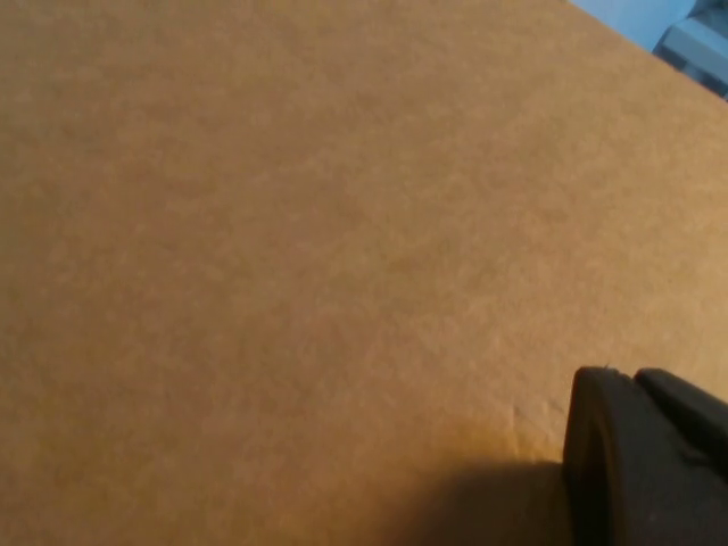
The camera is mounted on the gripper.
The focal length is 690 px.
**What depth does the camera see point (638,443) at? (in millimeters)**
91

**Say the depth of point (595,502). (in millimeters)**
100

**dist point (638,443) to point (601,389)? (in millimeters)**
16

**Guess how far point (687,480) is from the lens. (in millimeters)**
82

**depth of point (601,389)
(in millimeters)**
106

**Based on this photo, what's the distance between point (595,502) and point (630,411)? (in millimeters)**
14

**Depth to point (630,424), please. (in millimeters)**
95

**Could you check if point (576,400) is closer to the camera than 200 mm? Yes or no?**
Yes.

